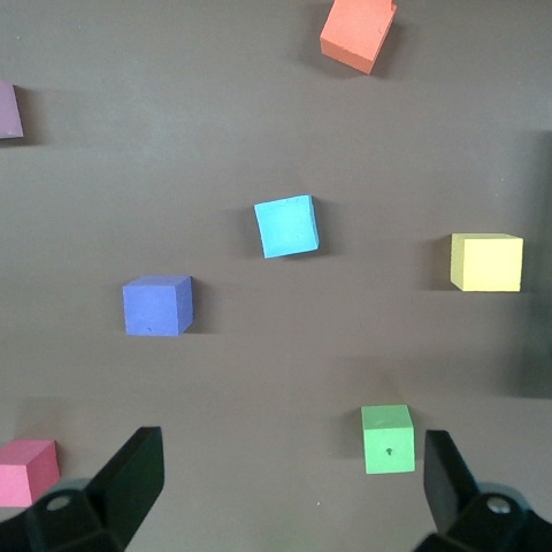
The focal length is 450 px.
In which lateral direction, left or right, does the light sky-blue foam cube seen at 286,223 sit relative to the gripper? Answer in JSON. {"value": "left"}
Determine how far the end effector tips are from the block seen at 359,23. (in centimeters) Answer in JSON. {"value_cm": 42.9}
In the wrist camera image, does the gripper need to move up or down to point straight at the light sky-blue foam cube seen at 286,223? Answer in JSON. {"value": "up"}
